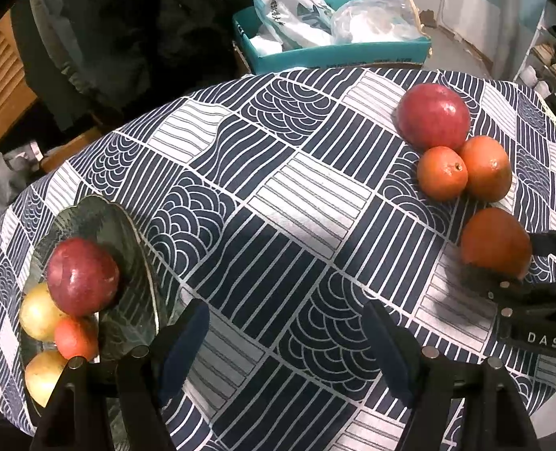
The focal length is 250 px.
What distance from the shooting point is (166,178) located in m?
0.203

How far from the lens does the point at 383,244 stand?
0.172 meters

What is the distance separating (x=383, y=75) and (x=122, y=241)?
319 millimetres

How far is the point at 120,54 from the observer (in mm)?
295

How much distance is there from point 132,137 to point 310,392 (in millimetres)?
297

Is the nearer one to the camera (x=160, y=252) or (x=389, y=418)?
(x=389, y=418)

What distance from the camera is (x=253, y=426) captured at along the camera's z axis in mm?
112

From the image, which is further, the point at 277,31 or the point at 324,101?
the point at 277,31

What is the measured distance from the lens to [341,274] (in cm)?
16.3

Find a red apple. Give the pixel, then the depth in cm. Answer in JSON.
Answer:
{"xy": [83, 277], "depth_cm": 14.3}

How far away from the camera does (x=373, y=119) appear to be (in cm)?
21.1

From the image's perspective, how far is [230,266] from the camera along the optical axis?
16.1 cm

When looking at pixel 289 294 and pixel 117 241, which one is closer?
pixel 289 294

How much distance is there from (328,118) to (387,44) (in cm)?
27.0

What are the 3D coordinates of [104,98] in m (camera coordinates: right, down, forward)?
(-0.338, -0.252, 0.344)

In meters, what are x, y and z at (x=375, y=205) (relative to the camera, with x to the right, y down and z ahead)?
(0.077, -0.016, 0.184)

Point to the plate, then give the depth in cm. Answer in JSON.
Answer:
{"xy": [125, 246], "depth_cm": 19.1}

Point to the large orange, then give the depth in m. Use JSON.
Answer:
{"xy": [495, 242], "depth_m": 0.118}

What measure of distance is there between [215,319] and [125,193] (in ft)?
0.528

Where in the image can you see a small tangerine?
(75, 339)

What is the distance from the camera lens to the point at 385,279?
0.530ft
